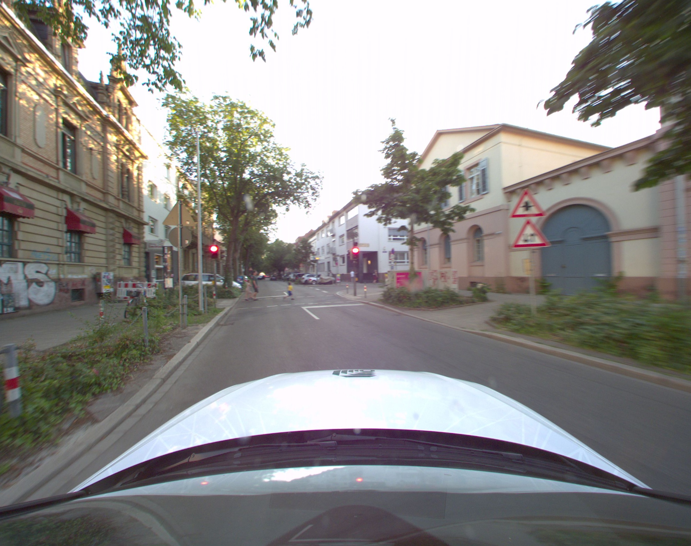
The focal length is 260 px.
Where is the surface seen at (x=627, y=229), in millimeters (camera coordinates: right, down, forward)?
(9923, -1474, 9248)

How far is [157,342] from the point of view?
507 centimetres

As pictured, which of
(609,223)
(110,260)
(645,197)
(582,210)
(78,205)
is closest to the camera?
(645,197)

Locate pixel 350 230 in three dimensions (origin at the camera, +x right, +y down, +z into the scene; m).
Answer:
(0.10, -5.70, 36.10)

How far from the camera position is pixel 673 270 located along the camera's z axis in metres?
8.06

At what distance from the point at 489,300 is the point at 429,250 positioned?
26.1ft

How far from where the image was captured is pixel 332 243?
4512 centimetres

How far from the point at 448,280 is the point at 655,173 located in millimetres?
8931

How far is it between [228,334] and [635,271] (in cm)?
1372

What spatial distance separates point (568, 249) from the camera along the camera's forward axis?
11.4m

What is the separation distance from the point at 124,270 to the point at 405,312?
1707 cm

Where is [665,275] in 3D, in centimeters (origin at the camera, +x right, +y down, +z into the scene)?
(999, 13, 820)

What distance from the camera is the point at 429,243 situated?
1917 centimetres

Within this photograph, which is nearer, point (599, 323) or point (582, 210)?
point (599, 323)

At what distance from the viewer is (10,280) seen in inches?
337

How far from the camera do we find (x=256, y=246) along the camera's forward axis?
140ft

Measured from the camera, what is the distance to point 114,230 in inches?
577

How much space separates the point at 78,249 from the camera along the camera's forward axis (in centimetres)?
1218

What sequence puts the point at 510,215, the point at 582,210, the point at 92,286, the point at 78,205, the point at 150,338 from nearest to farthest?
the point at 150,338
the point at 510,215
the point at 582,210
the point at 78,205
the point at 92,286

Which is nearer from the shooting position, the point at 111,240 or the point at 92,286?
the point at 92,286

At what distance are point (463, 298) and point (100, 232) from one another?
60.7 ft

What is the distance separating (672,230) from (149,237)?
28.1m

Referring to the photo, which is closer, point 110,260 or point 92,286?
point 92,286
